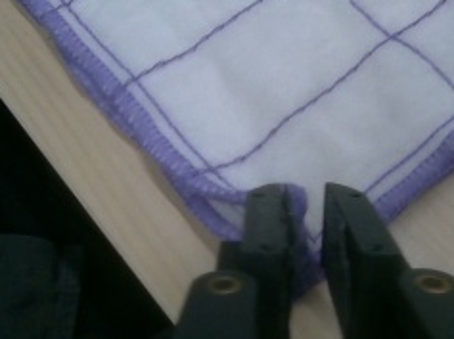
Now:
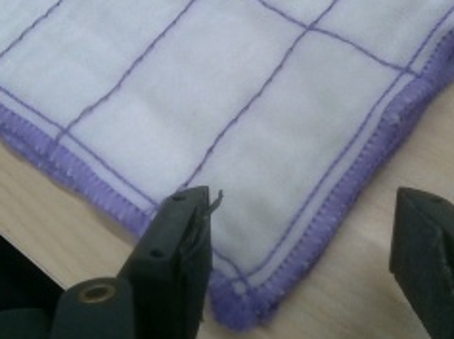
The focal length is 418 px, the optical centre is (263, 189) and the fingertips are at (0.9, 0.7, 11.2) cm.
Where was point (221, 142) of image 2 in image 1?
[285, 126]
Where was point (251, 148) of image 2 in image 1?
[313, 139]
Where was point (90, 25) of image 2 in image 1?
out of view
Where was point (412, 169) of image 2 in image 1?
out of view
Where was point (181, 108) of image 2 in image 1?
[252, 84]
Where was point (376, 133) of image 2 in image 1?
[434, 154]
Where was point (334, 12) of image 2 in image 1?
[419, 28]
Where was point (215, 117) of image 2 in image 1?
[284, 101]
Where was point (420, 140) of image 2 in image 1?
out of view
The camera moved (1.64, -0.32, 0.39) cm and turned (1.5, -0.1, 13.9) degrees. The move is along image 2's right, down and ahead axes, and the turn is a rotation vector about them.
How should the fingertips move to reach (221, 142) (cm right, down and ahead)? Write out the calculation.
Match in image 1: (285, 126)
Lens distortion: small
Corrected for the turn = (285, 126) rotated by (-1.5, 0.1, -13.9) degrees = (271, 134)
Parallax in x = 271 - 221 = 50 px
Pixels from centre = 271 - 263 = 8 px
Depth = (focal length * move right - pixels from centre * move ahead) / parallax = (418 * 1.64 - 8 * 0.39) / 50 = (685.52 - 3.12) / 50 = 682.4 / 50 = 13.6 cm
Right of the camera = (x - centre x) * depth / focal length = (221 - 263) * 13.6 / 418 = -1.4 cm
Down from the camera = (y - centre y) * depth / focal length = (142 - 189) * 13.6 / 418 = -1.5 cm
From the fingertips = (right, down, depth) - fingertips = (-1.4, -1.5, 13.6) - (0.9, 0.7, 11.2) = (-2.3, -2.2, 2.4) cm
Would the fingertips close on that exact spot? no
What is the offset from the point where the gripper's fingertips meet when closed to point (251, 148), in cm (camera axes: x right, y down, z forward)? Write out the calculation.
Match in image 1: (313, 139)
Lens distortion: small
Corrected for the turn = (313, 139) rotated by (-1.5, 0.1, -13.9) degrees = (301, 139)
Parallax in x = 301 - 251 = 50 px
Pixels from centre = 301 - 263 = 38 px
Depth = (focal length * move right - pixels from centre * move ahead) / parallax = (418 * 1.64 - 38 * 0.39) / 50 = (685.52 - 14.82) / 50 = 670.7 / 50 = 13.4 cm
Right of the camera = (x - centre x) * depth / focal length = (251 - 263) * 13.4 / 418 = -0.4 cm
Down from the camera = (y - centre y) * depth / focal length = (148 - 189) * 13.4 / 418 = -1.3 cm
From the fingertips = (right, down, depth) - fingertips = (-0.4, -1.3, 13.4) - (0.9, 0.7, 11.2) = (-1.3, -2.0, 2.2) cm
Would the fingertips close on that exact spot? no
